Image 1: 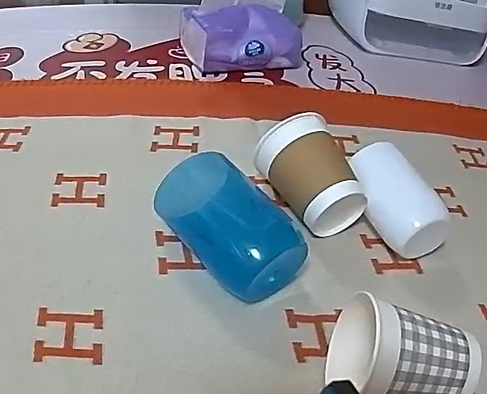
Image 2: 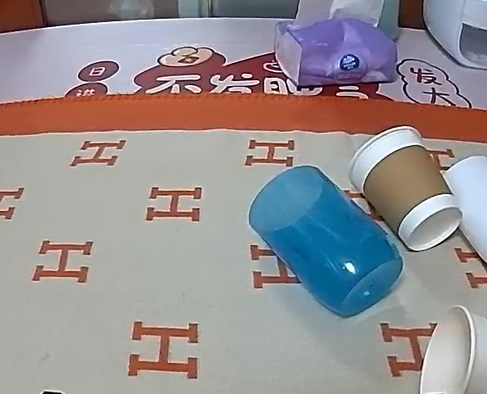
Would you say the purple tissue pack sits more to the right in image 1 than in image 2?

No.

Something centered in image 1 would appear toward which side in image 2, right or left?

Right.

